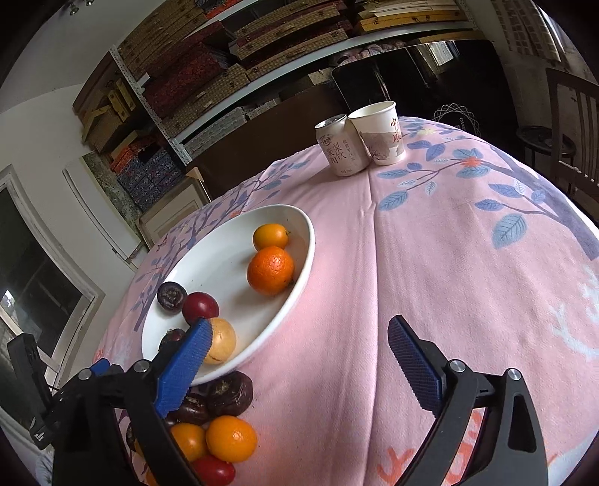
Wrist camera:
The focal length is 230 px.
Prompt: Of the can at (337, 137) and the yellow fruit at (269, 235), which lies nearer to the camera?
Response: yellow fruit

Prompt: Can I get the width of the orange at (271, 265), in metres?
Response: 0.04

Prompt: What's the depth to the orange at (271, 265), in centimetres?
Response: 19

